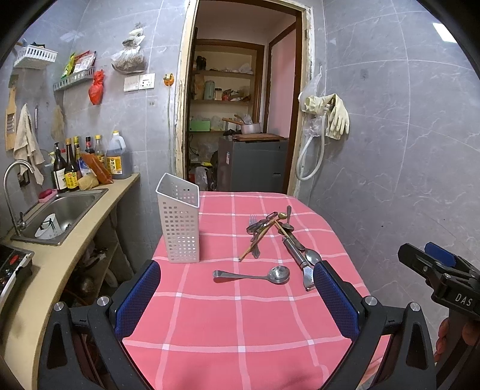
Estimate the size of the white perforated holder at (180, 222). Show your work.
Physical span ~ 19.4 cm
Edges: (176, 176), (180, 263)
Span in the image = sqrt((180 - 176)**2 + (263 - 176)**2) = 87 px
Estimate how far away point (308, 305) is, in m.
0.292
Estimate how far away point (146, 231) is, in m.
1.084
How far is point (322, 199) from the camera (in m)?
1.064
